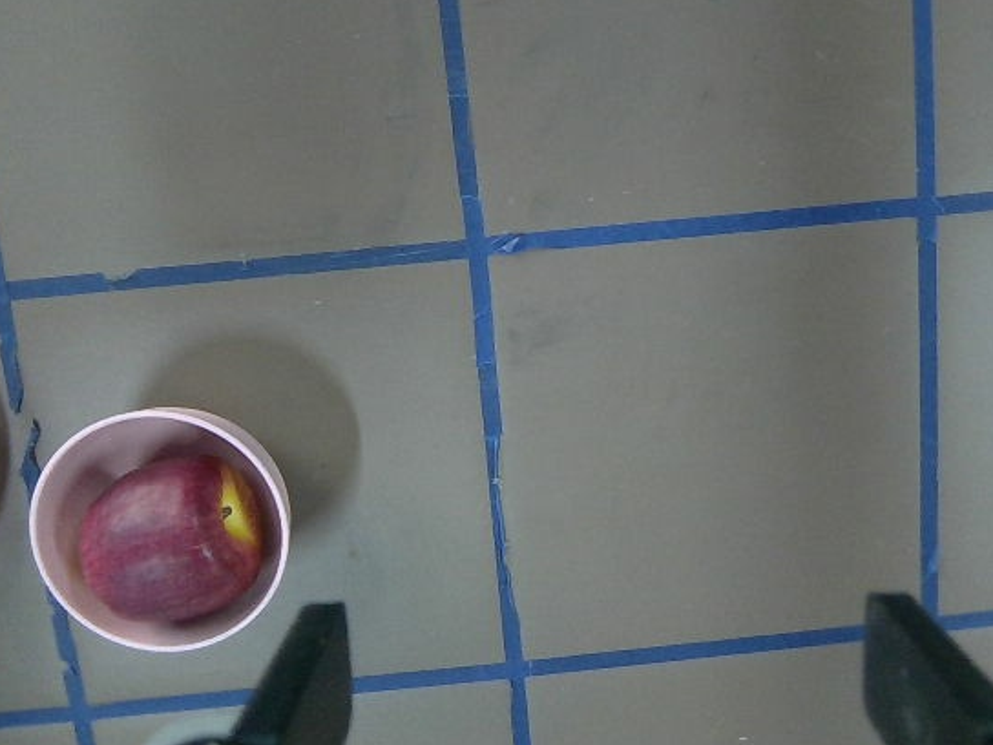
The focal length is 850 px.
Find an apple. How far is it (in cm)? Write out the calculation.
Location: (172, 539)
Endpoints: (162, 459), (178, 621)
Size in pixels = √((178 − 162)² + (621 − 459)²) = 163 px
Real size ≈ 7.6 cm
Distance = focal length × real size / size in pixels = 850 × 7.6 / 163 = 39.6 cm
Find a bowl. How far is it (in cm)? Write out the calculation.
Location: (123, 442)
Endpoints: (30, 529), (289, 529)
Size in pixels = 289 − 30 = 259 px
Real size ≈ 11.7 cm
Distance = focal length × real size / size in pixels = 850 × 11.7 / 259 = 38.4 cm
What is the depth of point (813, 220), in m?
0.437
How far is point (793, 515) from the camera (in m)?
0.463
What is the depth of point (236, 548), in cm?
39.3
